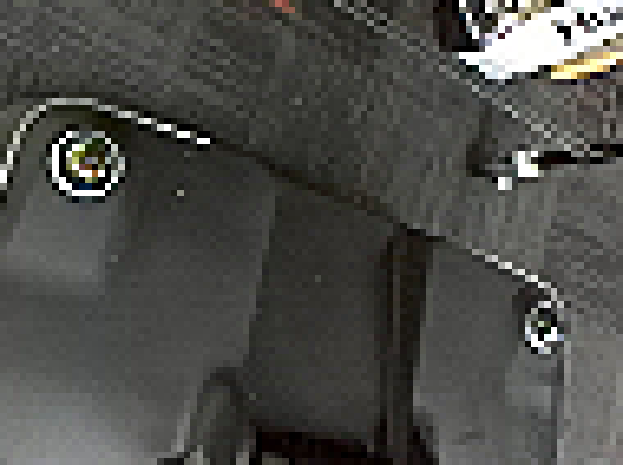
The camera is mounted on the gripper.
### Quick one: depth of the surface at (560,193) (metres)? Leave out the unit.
1.128

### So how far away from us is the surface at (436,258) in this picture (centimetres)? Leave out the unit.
62.9

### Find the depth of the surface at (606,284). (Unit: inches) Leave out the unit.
47.1

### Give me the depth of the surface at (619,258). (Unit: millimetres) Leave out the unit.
1218

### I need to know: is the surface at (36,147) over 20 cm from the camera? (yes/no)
yes

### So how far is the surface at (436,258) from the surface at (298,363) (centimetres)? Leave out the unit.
18.8

